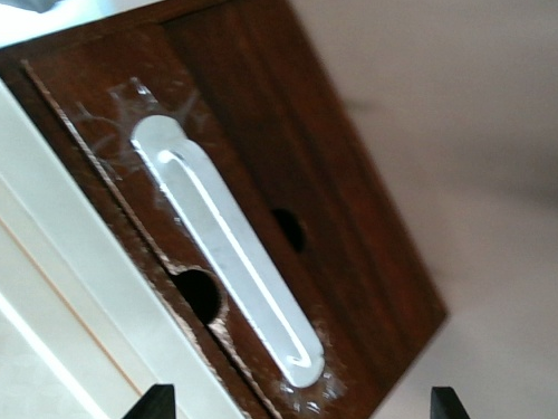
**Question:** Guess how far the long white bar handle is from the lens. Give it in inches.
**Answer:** 11 in.

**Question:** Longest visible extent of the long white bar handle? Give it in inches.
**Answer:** 8 in.

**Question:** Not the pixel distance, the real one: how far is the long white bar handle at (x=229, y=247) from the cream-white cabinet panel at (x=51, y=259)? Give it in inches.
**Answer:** 4 in.

